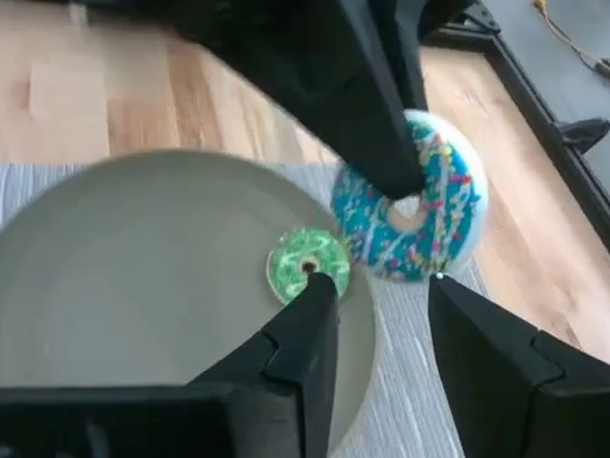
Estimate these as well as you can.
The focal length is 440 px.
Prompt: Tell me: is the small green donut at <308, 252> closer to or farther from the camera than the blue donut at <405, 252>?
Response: farther

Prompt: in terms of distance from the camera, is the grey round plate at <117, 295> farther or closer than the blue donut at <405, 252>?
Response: farther

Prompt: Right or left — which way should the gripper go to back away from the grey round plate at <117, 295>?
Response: right

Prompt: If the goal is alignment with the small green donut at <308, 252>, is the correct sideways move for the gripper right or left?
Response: left

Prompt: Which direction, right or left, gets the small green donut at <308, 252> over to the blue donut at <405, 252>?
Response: right

